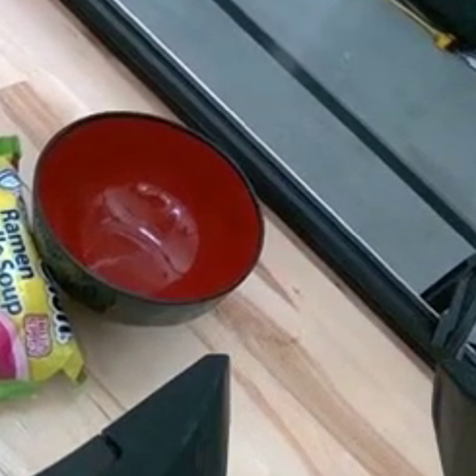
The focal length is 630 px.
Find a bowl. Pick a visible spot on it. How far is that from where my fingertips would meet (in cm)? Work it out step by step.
Where the fingertips would meet: at (337, 385), depth ≈ 10.9 cm
Bowl: at (148, 216), depth ≈ 33.8 cm
Forward = object depth − fingertip depth = 33.8 − 10.9 = 22.9 cm
Right of the fingertips ≈ -7.8 cm
Down from the fingertips ≈ -5.1 cm
Straight-line distance = √(forward² + right² + down²) = √(22.9² + (-7.8)² + (-5.1)²) = 24.7 cm
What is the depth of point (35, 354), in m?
0.280
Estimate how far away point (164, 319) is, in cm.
30.0
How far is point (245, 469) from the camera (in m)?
0.333
